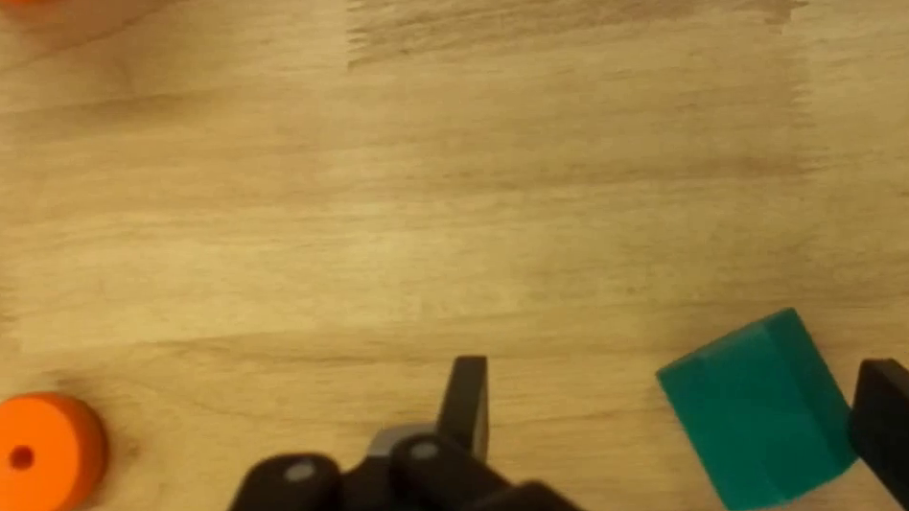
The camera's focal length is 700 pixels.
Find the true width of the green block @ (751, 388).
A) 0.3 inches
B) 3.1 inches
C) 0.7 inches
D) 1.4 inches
D
